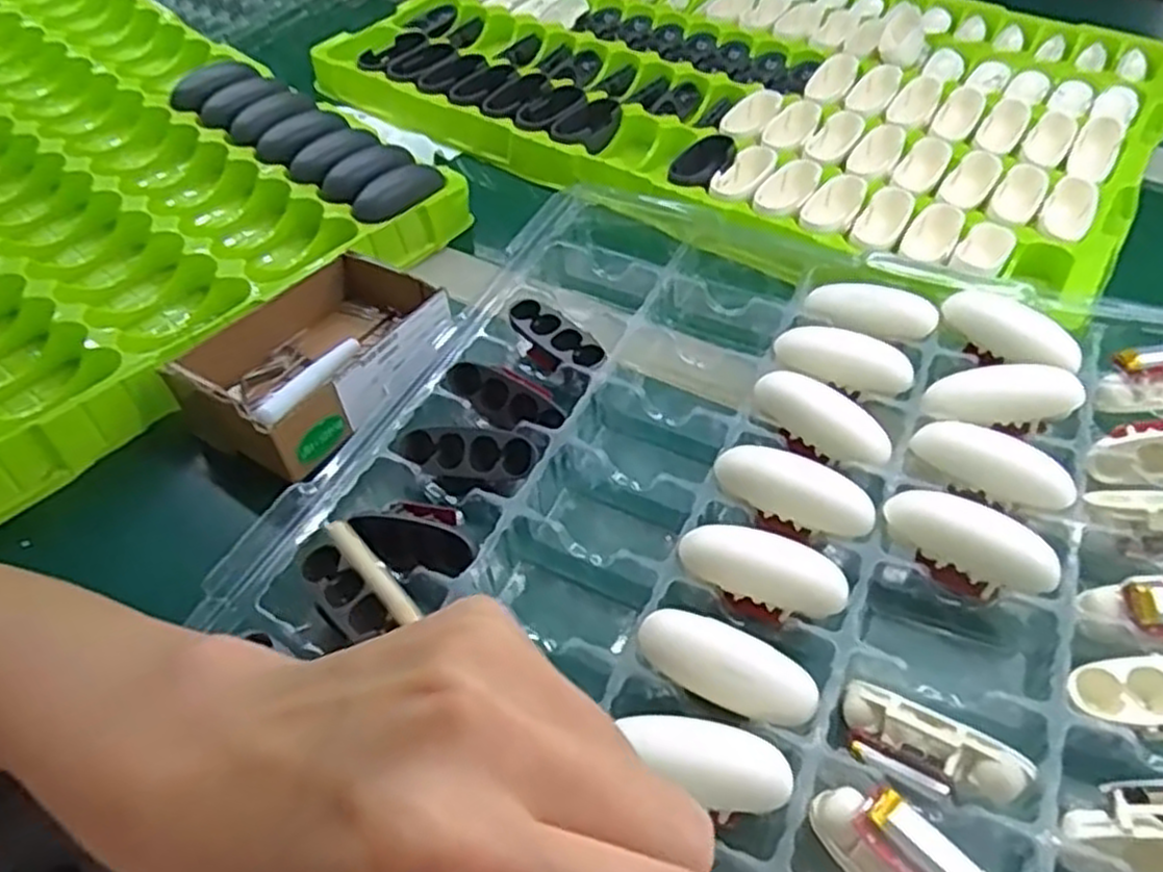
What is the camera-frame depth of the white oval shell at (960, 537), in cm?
32.3
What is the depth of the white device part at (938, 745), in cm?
27.8
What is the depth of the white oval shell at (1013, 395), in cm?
37.7
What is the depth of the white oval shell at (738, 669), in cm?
29.3
